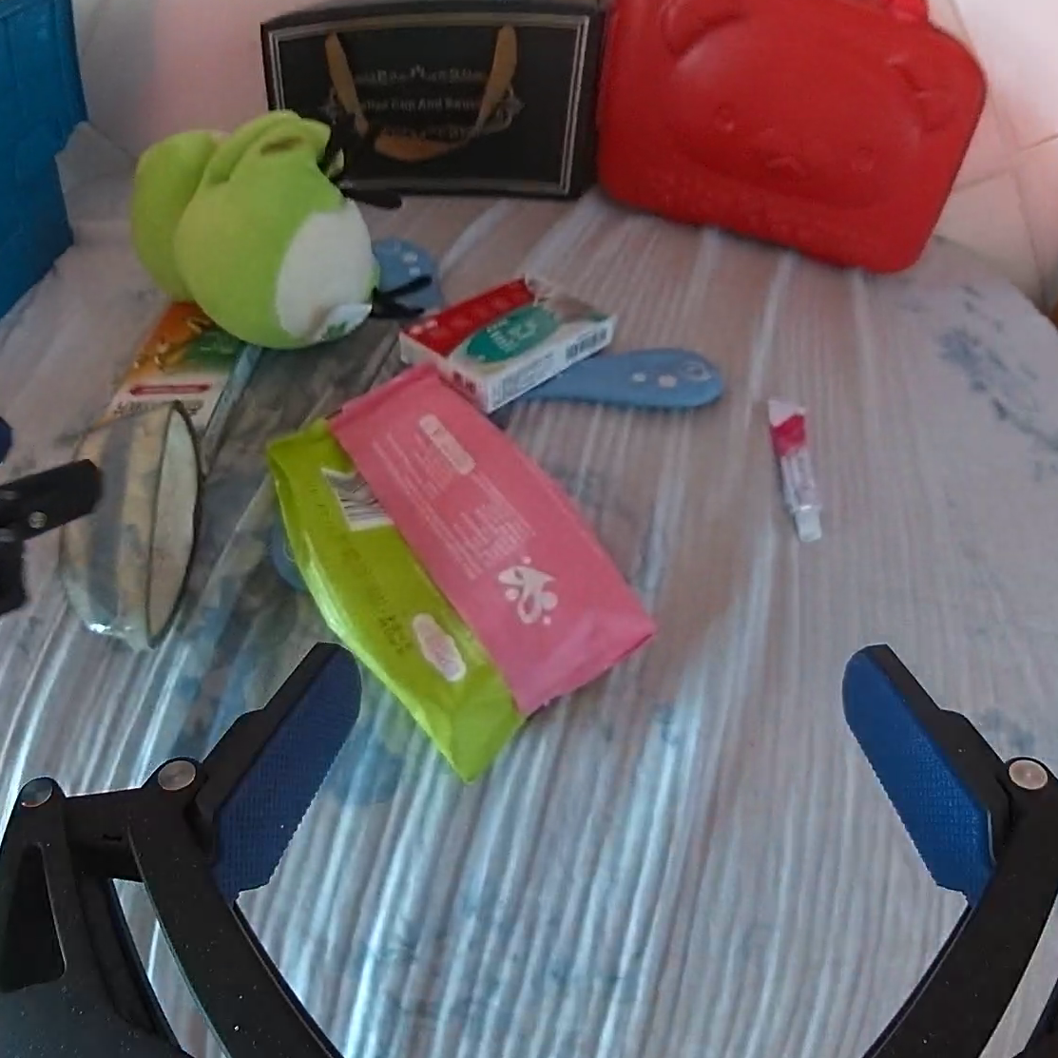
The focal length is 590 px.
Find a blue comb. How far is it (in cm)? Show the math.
Location: (653, 380)
Edges: (549, 379), (722, 379)
Size in pixels = 722 − 549 = 173 px
Actual size ≈ 9.7 cm
Distance = focal length × actual size ÷ size in pixels = 590 × 9.7 ÷ 173 = 33.1 cm
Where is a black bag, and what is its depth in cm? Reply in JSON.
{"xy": [434, 95], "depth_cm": 36.6}
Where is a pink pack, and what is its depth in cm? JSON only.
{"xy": [491, 532], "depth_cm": 22.9}
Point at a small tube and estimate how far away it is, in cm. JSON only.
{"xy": [793, 468], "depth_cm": 29.9}
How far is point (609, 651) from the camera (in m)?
0.22
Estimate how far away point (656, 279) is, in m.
0.40
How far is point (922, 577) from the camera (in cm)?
27.6
